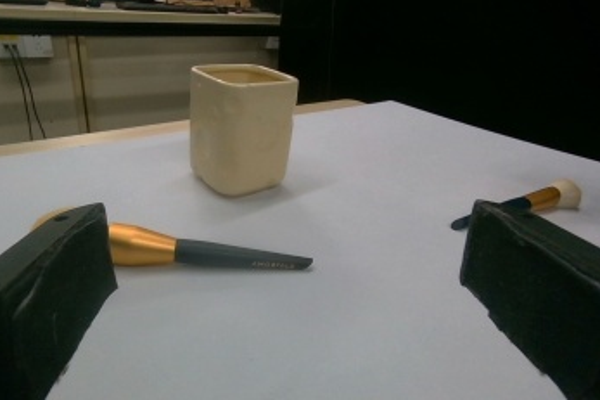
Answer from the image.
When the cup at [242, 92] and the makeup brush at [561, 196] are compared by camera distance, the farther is the makeup brush.
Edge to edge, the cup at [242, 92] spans 9.5 cm.
